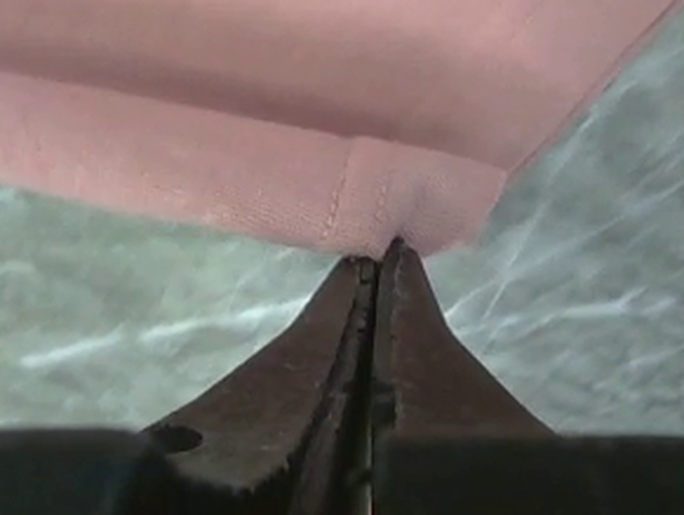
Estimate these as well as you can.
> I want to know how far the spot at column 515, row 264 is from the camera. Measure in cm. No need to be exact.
21cm or so.
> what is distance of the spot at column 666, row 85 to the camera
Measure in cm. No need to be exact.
18cm from the camera.
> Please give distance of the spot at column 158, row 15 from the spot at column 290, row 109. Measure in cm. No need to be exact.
I'd say 3cm.
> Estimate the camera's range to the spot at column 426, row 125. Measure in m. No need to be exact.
Roughly 0.19m.
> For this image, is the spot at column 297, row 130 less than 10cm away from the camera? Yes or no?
no
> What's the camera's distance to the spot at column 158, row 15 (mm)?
About 172mm from the camera.
